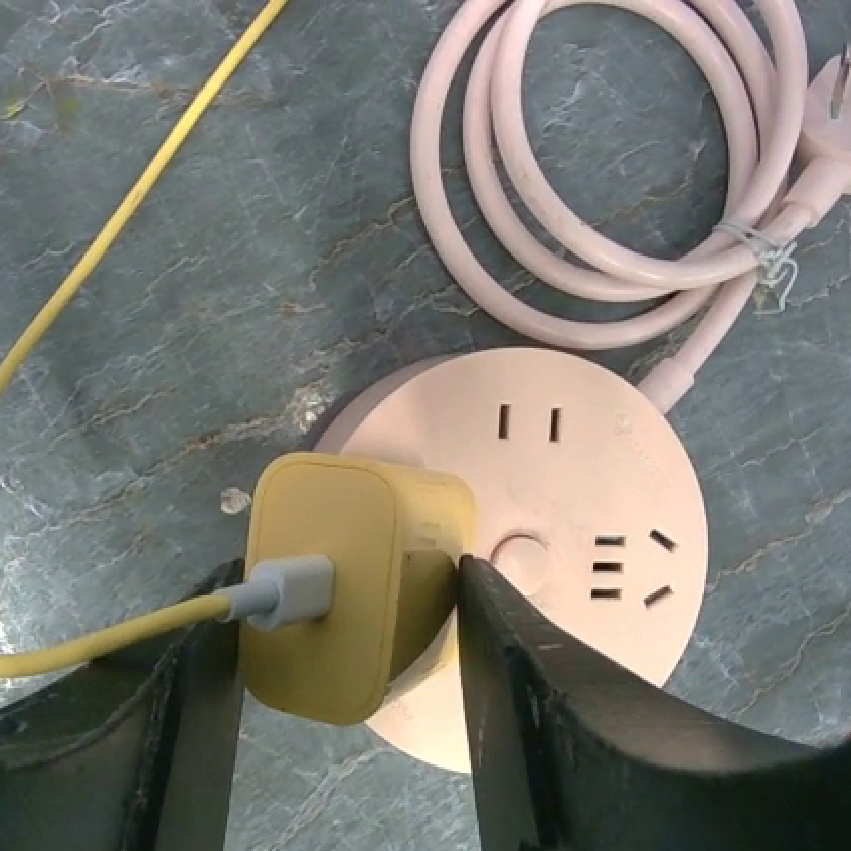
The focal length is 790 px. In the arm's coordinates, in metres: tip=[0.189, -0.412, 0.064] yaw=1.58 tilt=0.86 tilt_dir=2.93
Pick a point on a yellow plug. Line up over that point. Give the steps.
Yellow plug: at (393, 524)
Where the gripper would land: (352, 584)
Offset right in the image ≈ -0.005 m (as if seen from straight overhead; perspective puts the point's pixel right of the landing spot)
Offset up in the image ≈ 0.015 m
Image right, in the arm's axes = (cos(yaw), sin(yaw)) = (cos(1.58), sin(1.58)) = (-0.009, 1.000)
Image up, in the arm's axes = (-sin(yaw), cos(yaw)) = (-1.000, -0.009)
Move = offset right × image right + offset up × image up = -0.005 × (-0.009, 1.000) + 0.015 × (-1.000, -0.009) = (-0.015, -0.005) m
Target = tip + move = (0.189, -0.412) + (-0.015, -0.005) = (0.174, -0.417) m
Distance to move = √((-0.015)² + (-0.005)²) = 0.016 m
Lined up before moving (within 0.02 m)? 0.016 < 0.02, so yes
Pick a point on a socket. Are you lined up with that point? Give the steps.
Socket: at (580, 477)
Where the gripper would land: (352, 584)
Offset right in the image ≈ 0.059 m
Offset up in the image ≈ 0.018 m
Image right, in the arm's axes = (cos(yaw), sin(yaw)) = (cos(1.58), sin(1.58)) = (-0.009, 1.000)
Image up, in the arm's axes = (-sin(yaw), cos(yaw)) = (-1.000, -0.009)
Move = offset right × image right + offset up × image up = 0.059 × (-0.009, 1.000) + 0.018 × (-1.000, -0.009) = (-0.019, 0.059) m
Target = tip + move = (0.189, -0.412) + (-0.019, 0.059) = (0.170, -0.353) m
Distance to move = √((-0.019)² + 0.059²) = 0.062 m
Lined up (within 0.02 m)? 0.062 ≥ 0.02, so no
